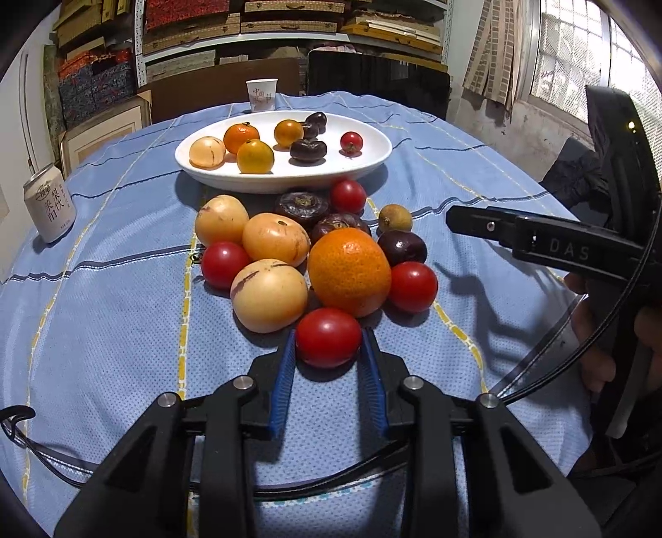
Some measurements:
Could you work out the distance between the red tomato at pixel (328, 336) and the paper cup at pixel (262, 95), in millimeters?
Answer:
around 566 mm
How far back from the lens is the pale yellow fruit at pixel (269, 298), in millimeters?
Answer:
around 118 mm
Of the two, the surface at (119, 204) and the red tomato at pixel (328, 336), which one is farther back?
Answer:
the surface at (119, 204)
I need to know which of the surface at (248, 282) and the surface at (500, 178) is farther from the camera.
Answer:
the surface at (500, 178)
